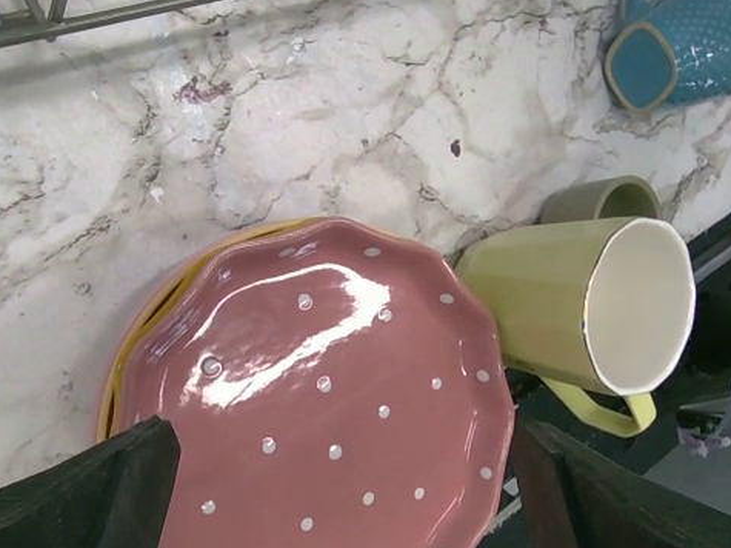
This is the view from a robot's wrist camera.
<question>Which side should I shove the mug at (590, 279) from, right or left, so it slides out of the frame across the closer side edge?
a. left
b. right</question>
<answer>a</answer>
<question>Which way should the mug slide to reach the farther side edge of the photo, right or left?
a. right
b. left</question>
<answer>b</answer>
